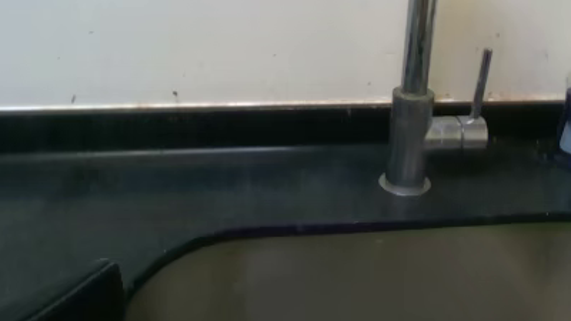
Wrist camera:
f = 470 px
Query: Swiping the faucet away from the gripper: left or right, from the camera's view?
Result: right
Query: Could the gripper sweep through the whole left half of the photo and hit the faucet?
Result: no
